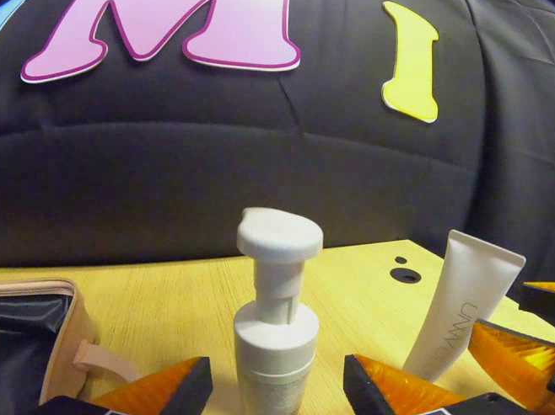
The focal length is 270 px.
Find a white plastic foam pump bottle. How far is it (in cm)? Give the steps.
Location: (275, 326)
Endpoints: (234, 318), (318, 322)
Apparent size = √((318 − 234)² + (322 − 318)²) = 84 px
Physical size ≈ 4.1 cm
Depth = focal length × physical size ÷ apparent size = 270 × 4.1 ÷ 84 = 13.2 cm
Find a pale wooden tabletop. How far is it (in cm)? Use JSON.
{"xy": [176, 300], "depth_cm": 34.4}
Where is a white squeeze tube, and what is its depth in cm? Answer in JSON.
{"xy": [463, 309], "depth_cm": 16.0}
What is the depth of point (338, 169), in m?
0.422
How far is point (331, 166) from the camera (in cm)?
41.3
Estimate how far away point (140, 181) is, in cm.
32.1
